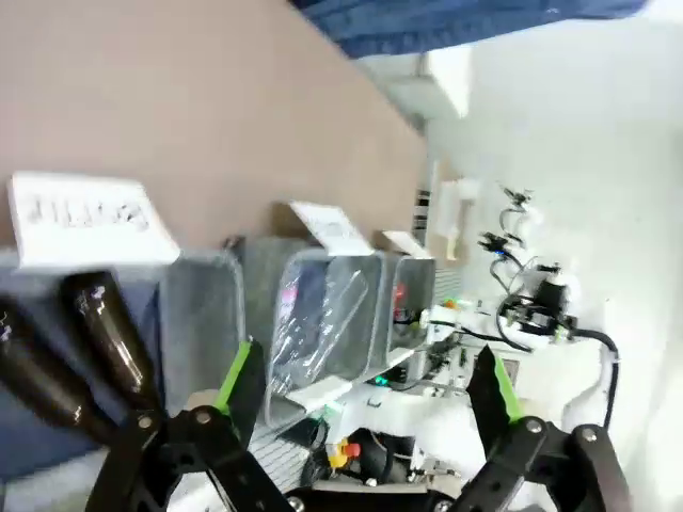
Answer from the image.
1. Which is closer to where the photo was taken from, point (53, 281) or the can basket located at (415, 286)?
Point (53, 281)
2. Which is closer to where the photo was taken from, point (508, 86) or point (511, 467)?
Point (511, 467)
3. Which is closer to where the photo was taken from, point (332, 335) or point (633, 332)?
Point (332, 335)
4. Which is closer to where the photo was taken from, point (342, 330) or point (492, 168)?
Point (342, 330)
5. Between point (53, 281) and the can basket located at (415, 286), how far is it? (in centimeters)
80.0 centimetres
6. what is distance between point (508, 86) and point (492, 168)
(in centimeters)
86.0 centimetres
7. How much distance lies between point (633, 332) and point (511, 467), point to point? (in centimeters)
403.7 centimetres
